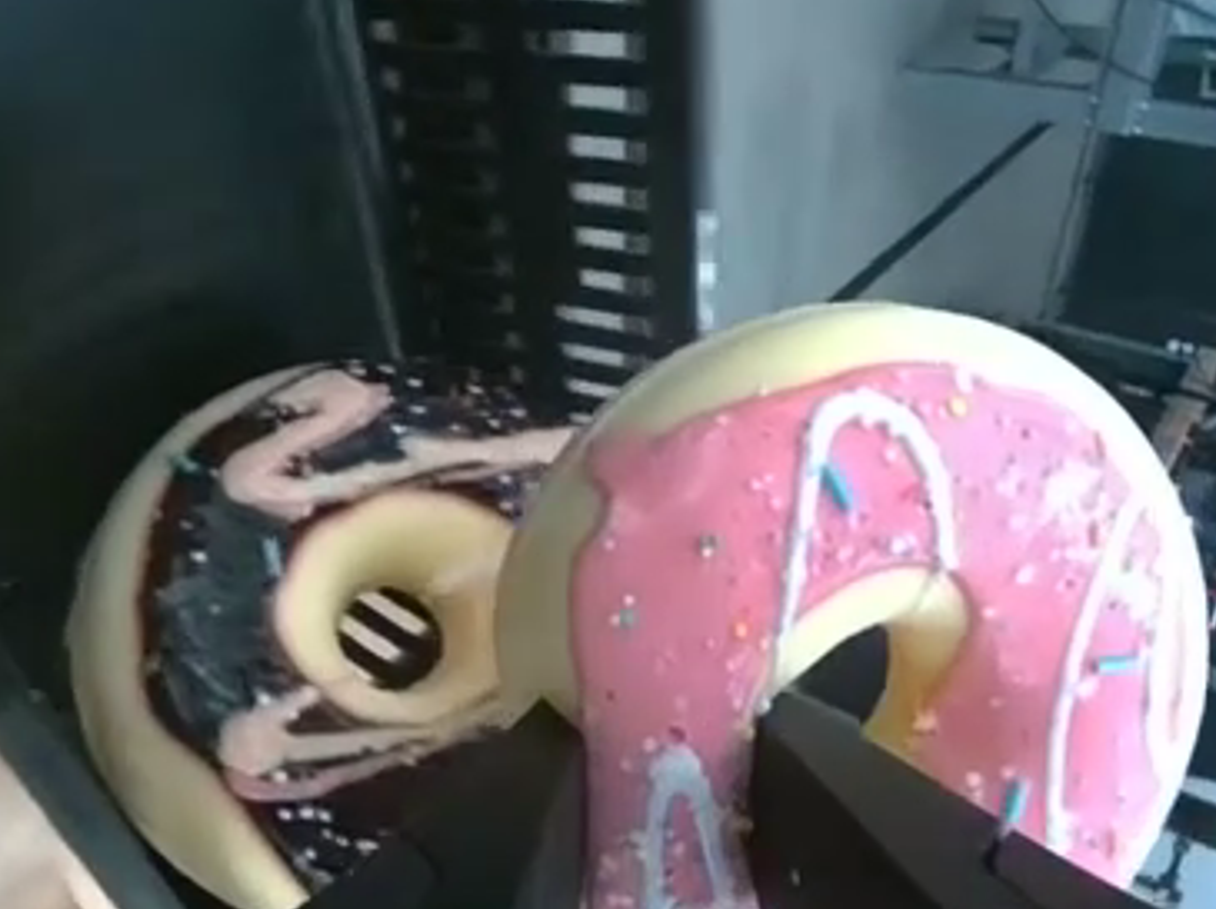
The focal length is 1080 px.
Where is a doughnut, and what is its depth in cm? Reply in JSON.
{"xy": [318, 507], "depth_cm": 13.2}
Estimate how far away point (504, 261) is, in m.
0.18
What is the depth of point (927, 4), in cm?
249.2
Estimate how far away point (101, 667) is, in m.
0.12
